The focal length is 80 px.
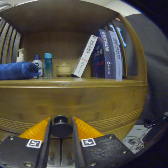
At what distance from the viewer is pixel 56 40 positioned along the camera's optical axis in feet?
1.47

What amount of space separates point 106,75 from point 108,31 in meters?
0.24

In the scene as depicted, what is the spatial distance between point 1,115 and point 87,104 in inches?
7.24

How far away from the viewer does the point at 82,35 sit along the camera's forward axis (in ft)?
1.64

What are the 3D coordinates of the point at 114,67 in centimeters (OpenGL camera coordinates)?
(12.8, 7.7, -32.2)

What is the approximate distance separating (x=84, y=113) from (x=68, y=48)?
18.45 inches

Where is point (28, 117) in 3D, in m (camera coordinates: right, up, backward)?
(-0.098, -0.072, -0.117)

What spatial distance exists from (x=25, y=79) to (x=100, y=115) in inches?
8.48

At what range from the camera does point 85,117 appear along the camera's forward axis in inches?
6.02

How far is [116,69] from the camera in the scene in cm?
31.3

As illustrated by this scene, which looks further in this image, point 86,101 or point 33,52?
point 33,52

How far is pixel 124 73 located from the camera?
32.5 cm

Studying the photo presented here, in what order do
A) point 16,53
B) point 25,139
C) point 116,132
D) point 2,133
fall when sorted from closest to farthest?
point 25,139 → point 2,133 → point 116,132 → point 16,53

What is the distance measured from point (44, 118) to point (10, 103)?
7.4 cm

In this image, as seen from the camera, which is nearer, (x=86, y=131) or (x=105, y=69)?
(x=86, y=131)

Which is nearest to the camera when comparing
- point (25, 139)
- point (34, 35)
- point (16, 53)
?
point (25, 139)

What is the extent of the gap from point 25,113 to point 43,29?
560 millimetres

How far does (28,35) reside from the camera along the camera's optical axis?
0.37m

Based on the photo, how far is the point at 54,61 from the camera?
0.46 metres

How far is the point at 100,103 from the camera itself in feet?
0.52

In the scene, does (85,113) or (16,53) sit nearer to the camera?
(85,113)

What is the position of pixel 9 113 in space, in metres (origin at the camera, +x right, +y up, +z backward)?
(-0.140, -0.067, -0.102)

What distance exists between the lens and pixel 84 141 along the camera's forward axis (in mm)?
64
